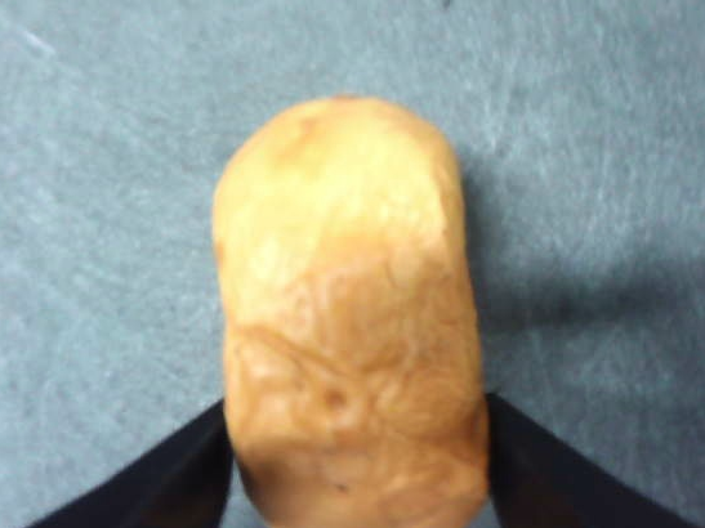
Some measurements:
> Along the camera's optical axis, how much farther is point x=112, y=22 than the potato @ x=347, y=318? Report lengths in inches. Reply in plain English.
The front-to-back separation from the potato @ x=347, y=318 back to point x=112, y=22 is 2.1 in.
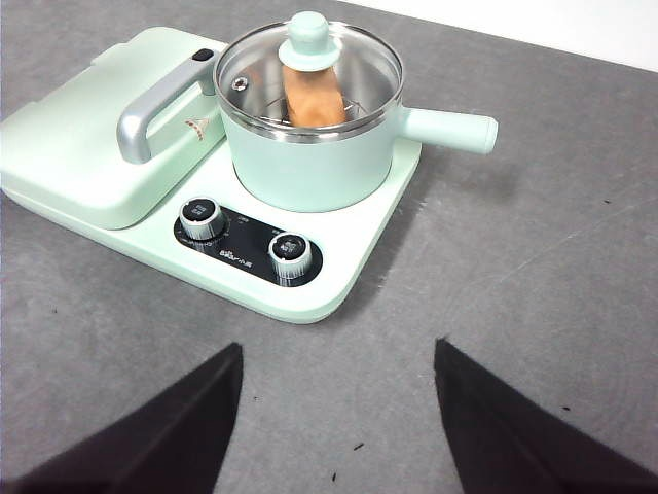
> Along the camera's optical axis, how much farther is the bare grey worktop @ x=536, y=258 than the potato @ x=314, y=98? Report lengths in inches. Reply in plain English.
The front-to-back separation from the potato @ x=314, y=98 back to the bare grey worktop @ x=536, y=258 is 2.7 in.
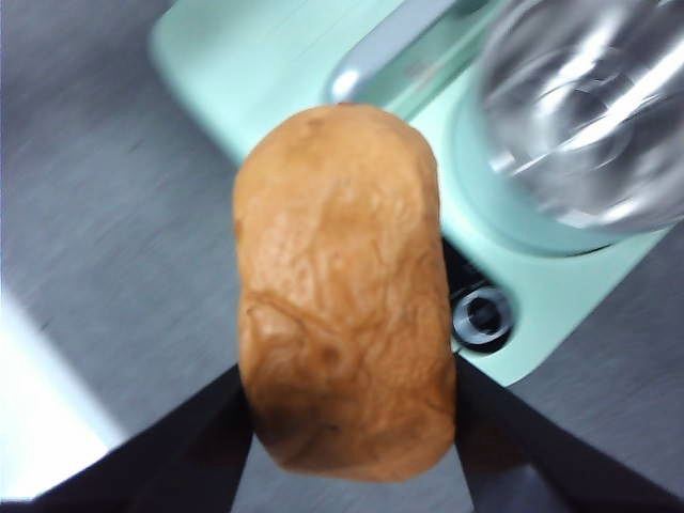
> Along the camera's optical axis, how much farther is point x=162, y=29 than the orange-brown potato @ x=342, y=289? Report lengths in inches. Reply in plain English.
The front-to-back separation from the orange-brown potato @ x=342, y=289 back to point x=162, y=29 is 9.4 in.
